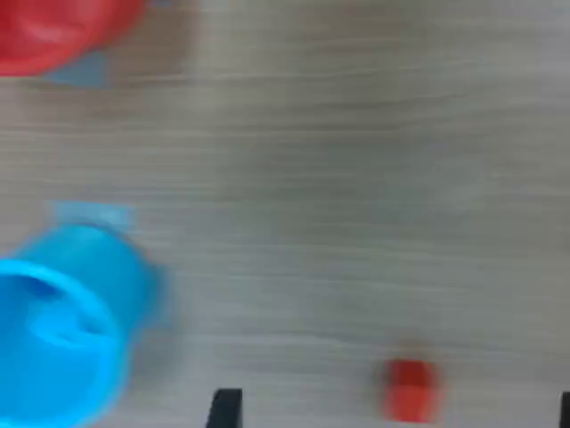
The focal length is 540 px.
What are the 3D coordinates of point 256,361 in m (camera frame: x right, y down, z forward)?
(-0.018, 0.092, 0.345)

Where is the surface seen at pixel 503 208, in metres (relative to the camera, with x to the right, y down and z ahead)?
(0.120, -0.004, 0.299)

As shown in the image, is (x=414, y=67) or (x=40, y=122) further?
(x=40, y=122)

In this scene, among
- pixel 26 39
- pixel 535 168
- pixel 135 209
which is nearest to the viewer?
pixel 26 39

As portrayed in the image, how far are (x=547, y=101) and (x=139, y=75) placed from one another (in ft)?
0.686

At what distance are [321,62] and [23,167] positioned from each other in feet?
0.574

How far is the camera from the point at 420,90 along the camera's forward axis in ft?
0.920

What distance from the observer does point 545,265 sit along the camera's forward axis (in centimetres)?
31.0

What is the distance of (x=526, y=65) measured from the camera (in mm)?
273

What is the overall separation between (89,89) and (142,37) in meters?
0.041

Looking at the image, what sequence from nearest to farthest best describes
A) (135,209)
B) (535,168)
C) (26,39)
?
(26,39), (535,168), (135,209)

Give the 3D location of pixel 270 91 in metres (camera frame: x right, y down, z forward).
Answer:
(-0.007, -0.065, 0.285)

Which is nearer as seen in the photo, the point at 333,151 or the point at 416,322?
the point at 333,151

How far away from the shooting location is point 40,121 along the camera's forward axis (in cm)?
29.8

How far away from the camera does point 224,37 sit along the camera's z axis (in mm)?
277

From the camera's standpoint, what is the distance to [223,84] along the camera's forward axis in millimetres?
285

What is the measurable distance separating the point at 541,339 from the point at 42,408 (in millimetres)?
286

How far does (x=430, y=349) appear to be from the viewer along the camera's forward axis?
334 mm

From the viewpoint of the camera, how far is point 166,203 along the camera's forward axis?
12.23 inches

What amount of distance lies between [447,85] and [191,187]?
14.7cm

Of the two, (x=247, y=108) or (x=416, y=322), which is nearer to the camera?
(x=247, y=108)

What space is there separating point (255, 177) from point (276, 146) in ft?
0.071

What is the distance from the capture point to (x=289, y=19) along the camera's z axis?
272 mm
